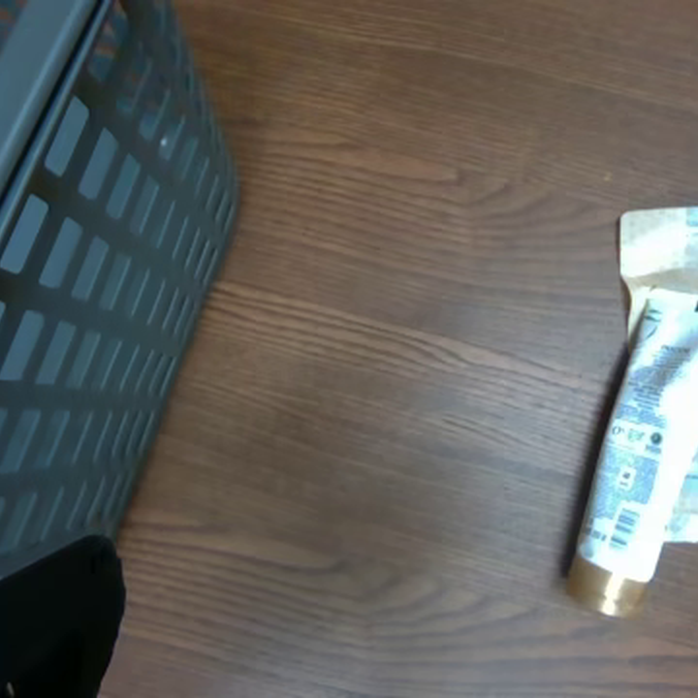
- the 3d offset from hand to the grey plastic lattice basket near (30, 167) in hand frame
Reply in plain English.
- The move is 126 millimetres to the left, 39 millimetres up and 124 millimetres forward.
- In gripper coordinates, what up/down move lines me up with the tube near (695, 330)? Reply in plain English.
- The gripper's vertical error to the tube near (695, 330), expressed in its own frame, is 99 millimetres down.
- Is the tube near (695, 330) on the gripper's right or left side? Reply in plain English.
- Right!
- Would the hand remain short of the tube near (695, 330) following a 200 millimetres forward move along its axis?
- Yes.
